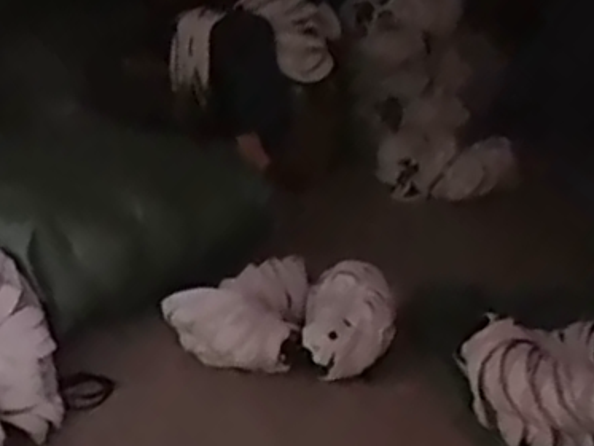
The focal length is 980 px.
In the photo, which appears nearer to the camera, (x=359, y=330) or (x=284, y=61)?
(x=359, y=330)

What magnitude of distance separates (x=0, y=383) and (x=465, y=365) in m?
0.79

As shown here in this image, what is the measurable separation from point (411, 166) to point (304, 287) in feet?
3.00

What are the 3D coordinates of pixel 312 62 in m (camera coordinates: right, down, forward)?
(0.045, -0.450, 2.831)

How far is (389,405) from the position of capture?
1708 mm

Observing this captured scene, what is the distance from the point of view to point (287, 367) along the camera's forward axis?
1761 millimetres

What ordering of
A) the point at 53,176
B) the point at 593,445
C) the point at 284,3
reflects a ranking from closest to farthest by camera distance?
the point at 593,445 → the point at 53,176 → the point at 284,3

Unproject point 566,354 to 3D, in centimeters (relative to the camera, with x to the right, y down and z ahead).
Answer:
(45.9, 22.4, 166.0)

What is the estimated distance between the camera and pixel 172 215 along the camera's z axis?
1971 millimetres

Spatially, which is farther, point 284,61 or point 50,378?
point 284,61

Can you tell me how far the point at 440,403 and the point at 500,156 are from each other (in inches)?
46.80

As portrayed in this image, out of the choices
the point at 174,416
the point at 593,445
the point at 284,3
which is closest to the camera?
the point at 593,445

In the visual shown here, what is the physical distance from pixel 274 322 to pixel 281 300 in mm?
160

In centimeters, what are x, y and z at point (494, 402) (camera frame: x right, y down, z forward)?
(32.9, 29.8, 161.2)

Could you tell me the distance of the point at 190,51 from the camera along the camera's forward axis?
9.477 feet

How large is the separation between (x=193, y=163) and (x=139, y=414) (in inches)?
24.03

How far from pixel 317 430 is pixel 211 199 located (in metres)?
0.64

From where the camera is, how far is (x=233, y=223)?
2178 mm

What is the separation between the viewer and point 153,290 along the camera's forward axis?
6.485ft

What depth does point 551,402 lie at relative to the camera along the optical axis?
1.55 m

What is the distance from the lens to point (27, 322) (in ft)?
5.37

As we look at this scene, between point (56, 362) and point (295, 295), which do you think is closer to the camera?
point (56, 362)

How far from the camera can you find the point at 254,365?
1.76m
